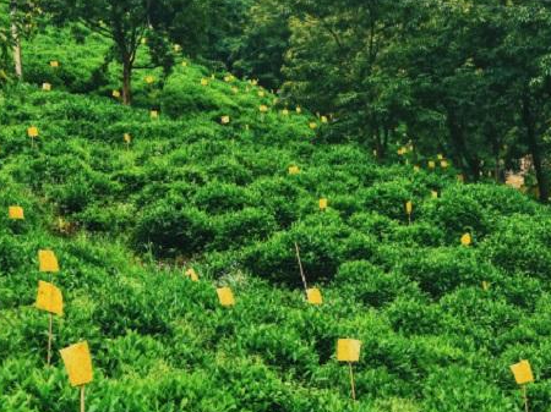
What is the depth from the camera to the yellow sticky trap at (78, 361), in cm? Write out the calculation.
Edges: (71, 344), (83, 386)
Actual size across the view ≈ 29.3 cm
Size in pixels = √((83 - 71)² + (386 - 344)²) = 44 px
Focal length ≈ 680 px
Distance from the camera = focal length · actual size / size in pixels = 680 · 29.3 / 44 = 452.8 cm
